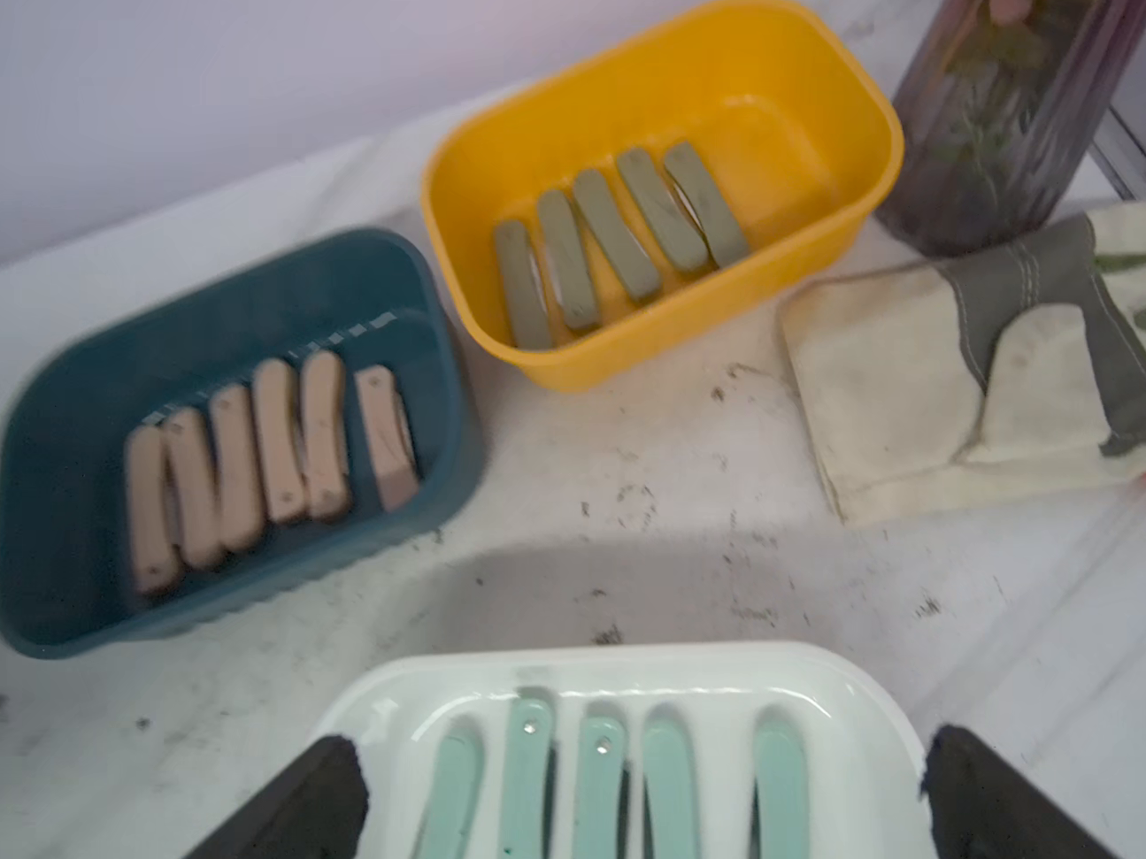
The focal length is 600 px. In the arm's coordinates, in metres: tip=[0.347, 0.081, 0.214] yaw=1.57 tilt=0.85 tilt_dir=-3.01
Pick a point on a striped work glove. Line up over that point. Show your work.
Striped work glove: at (990, 348)
Spot straight below the gripper: (702, 711)
Gap right in the image ≈ 0.156 m
Gap up in the image ≈ 0.163 m
Image right, in the arm's axes = (cos(yaw), sin(yaw)) = (cos(1.57), sin(1.57)) = (0.001, 1.000)
Image up, in the arm's axes = (-sin(yaw), cos(yaw)) = (-1.000, 0.001)
Move = gap right · image right + gap up · image up = 0.156 · (0.001, 1.000) + 0.163 · (-1.000, 0.001) = (-0.163, 0.156) m
Target = tip + move = (0.347, 0.081) + (-0.163, 0.156) = (0.184, 0.237) m
Distance to move = √((-0.163)² + 0.156²) = 0.226 m
Lined up before the move (within 0.02 m)? 0.226 ≥ 0.02, so no
